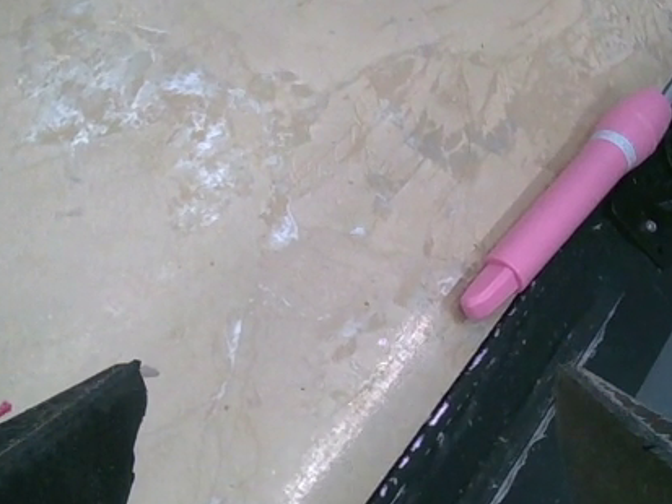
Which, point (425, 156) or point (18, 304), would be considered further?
point (425, 156)

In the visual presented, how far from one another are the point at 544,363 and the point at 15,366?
315 millimetres

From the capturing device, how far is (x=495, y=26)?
51.3 centimetres

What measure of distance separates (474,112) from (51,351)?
30.9 centimetres

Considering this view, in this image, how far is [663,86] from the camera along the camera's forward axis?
22.38 inches

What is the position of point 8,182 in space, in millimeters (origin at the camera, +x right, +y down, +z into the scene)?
(-165, -35, 365)

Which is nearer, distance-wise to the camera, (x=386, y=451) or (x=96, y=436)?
(x=96, y=436)

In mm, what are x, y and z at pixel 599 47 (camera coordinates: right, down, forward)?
(213, -164, 550)

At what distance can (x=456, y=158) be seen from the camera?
0.473 meters

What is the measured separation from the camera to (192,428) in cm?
37.1

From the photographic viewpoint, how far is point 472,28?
50.4 centimetres

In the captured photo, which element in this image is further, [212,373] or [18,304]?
[212,373]

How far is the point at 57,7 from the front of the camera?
1.295 feet

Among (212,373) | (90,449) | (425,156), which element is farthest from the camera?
(425,156)

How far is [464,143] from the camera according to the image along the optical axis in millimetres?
478

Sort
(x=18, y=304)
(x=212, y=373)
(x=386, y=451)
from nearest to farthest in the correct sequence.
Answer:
(x=18, y=304) < (x=212, y=373) < (x=386, y=451)

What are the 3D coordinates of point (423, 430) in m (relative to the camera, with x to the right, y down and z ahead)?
(0.053, 0.107, 0.416)

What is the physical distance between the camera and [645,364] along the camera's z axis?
48.4 centimetres

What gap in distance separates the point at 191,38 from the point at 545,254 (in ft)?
0.845

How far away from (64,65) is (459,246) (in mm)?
257

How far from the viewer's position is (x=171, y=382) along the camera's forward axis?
0.372 metres

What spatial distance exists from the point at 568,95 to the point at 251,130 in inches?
10.07

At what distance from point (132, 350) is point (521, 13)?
1.224 feet
